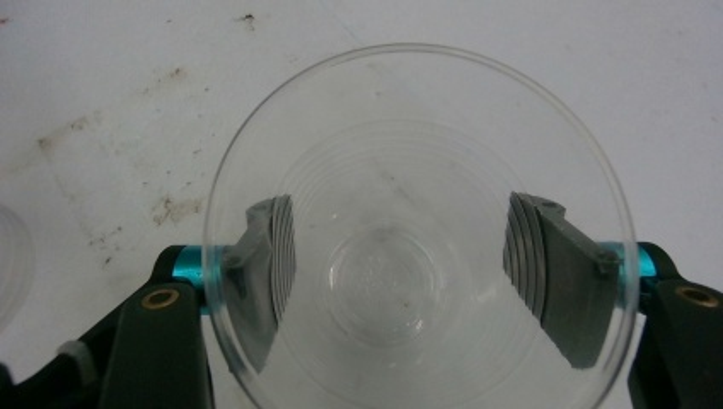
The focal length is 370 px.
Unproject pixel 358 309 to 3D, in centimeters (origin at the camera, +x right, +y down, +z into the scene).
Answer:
(-0.1, 3.8, 13.4)

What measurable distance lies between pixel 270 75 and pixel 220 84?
0.025 m

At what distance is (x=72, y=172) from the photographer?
16.8 centimetres

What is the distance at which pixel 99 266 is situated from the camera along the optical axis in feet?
0.498

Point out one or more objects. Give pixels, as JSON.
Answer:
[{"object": "clear plastic cup", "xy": [401, 154]}]

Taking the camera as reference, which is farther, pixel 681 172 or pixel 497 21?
pixel 497 21

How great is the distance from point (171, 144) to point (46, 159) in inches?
2.25

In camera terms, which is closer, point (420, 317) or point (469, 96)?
point (420, 317)

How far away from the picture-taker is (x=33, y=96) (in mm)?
184

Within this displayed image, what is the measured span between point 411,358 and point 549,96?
0.475 feet

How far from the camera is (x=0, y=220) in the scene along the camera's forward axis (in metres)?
0.146

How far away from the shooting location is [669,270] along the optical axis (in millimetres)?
74

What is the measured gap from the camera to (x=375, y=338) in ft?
0.420

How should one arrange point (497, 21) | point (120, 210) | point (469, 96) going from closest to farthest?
1. point (120, 210)
2. point (469, 96)
3. point (497, 21)

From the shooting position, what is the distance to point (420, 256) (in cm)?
14.6

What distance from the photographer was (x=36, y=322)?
14.3cm

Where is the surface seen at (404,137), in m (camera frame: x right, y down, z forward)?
(0.021, -0.031, 0.175)

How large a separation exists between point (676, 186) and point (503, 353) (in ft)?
0.389
